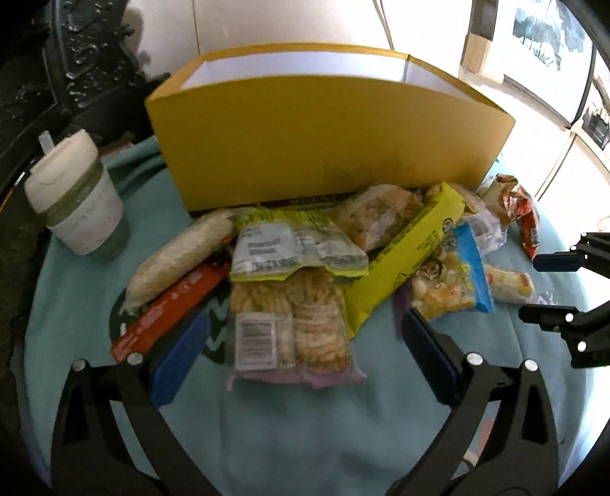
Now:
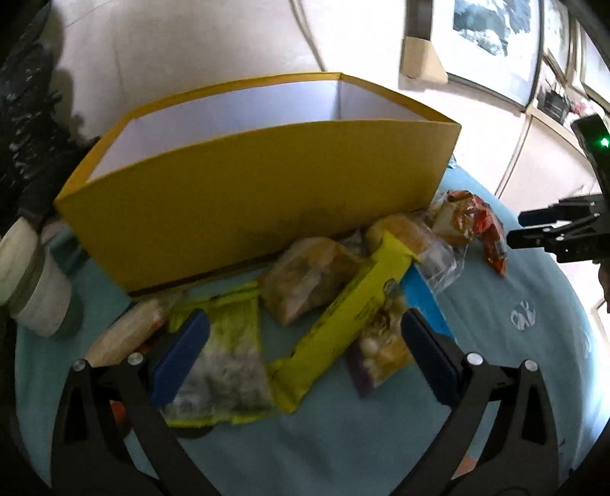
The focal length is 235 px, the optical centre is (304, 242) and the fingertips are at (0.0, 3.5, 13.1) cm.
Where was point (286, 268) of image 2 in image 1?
[364, 205]
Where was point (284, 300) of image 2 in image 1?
[364, 232]
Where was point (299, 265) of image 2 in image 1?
[377, 205]
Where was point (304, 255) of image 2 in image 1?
[381, 197]
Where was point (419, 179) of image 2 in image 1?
[473, 156]
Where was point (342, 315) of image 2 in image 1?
[407, 244]
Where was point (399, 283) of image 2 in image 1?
[455, 228]
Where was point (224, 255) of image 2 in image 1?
[297, 187]
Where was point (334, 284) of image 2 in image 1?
[405, 225]
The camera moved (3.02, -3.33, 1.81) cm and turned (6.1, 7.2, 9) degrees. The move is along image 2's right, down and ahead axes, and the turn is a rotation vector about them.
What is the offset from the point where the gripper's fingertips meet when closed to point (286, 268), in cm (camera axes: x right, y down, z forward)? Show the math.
In image 1: (364, 205)
Lens distortion: small
Without the rotation = (364, 205) rotated by (-6.1, -7.2, -9) degrees = (329, 224)
Shift in y = 224 - 268 = -44 px
Pixels from centre = 224 - 242 = -18 px
Depth = (focal length · move down - pixels from centre · move ahead) / shift = (235 · (-3.33) - (-18) · 1.81) / (-44) = (-782.55 - (-32.58)) / (-44) = -749.97 / (-44) = 17.0 cm
Right of the camera = (x - centre x) · depth / focal length = (286 - 304) · 17.0 / 235 = -1.3 cm
Down from the camera = (y - centre y) · depth / focal length = (268 - 242) · 17.0 / 235 = 1.9 cm
From the fingertips = (right, down, depth) - fingertips = (-1.3, 1.9, 17.0) - (0.0, 3.5, 13.1) = (-1.3, -1.6, 3.9) cm
Would the fingertips close on that exact spot? no
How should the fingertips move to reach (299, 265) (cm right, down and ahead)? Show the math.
In image 1: (377, 205)
Lens distortion: small
Without the rotation = (377, 205) rotated by (-6.1, -7.2, -9) degrees = (341, 223)
Shift in x = 341 - 299 = 42 px
Pixels from centre = 341 - 304 = 37 px
Depth = (focal length · move right - pixels from centre · move ahead) / shift = (235 · 3.02 - 37 · 1.81) / 42 = (709.7 - 66.97) / 42 = 642.73 / 42 = 15.3 cm
Right of the camera = (x - centre x) · depth / focal length = (299 - 304) · 15.3 / 235 = -0.3 cm
Down from the camera = (y - centre y) · depth / focal length = (265 - 242) · 15.3 / 235 = 1.5 cm
From the fingertips = (right, down, depth) - fingertips = (-0.3, 1.5, 15.3) - (0.0, 3.5, 13.1) = (-0.3, -2.0, 2.2) cm
Would the fingertips close on that exact spot? no
